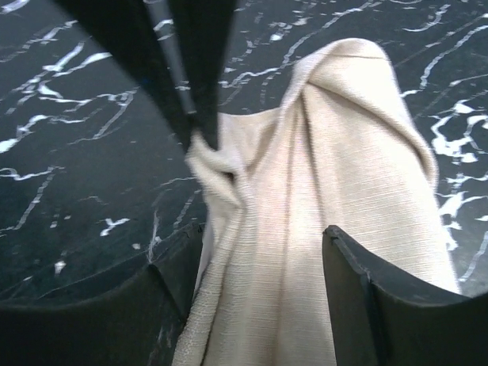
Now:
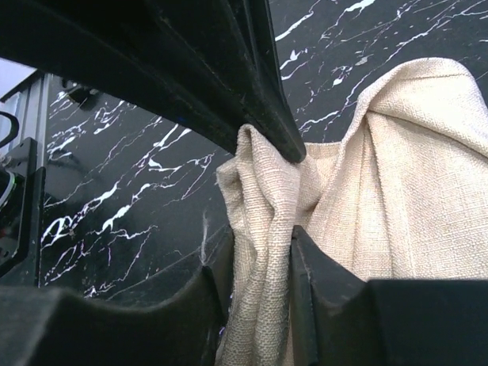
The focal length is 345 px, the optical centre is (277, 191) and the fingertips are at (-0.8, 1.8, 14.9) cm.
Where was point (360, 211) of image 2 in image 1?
[292, 174]
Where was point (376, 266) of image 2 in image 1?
[308, 223]
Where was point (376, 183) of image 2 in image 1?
[307, 149]
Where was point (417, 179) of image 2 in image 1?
[345, 148]
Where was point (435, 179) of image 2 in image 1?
[361, 149]
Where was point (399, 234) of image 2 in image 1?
[330, 196]
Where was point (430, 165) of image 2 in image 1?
[357, 137]
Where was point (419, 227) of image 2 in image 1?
[347, 190]
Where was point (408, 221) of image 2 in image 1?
[337, 185]
